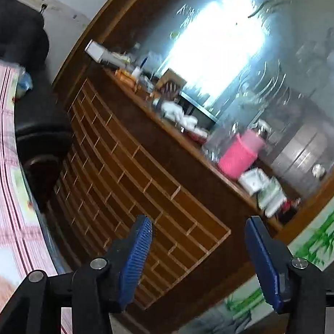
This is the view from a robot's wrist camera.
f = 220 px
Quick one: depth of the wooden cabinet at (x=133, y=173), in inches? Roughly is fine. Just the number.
31
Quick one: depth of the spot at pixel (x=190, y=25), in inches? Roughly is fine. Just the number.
37
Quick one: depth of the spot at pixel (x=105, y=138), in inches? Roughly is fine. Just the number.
34
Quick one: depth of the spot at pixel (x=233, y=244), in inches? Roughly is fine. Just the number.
24
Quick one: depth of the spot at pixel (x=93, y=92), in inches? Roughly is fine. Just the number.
38
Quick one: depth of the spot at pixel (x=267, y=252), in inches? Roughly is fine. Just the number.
3
